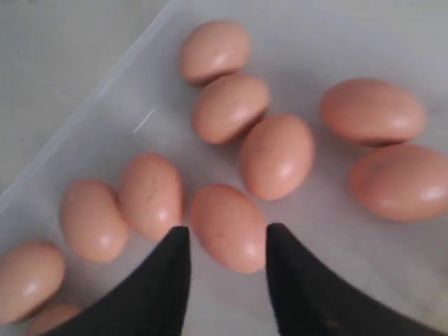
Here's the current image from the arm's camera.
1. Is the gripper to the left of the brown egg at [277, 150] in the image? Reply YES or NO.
YES
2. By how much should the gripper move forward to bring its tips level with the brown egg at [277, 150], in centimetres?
The brown egg at [277, 150]: 8.6 cm.
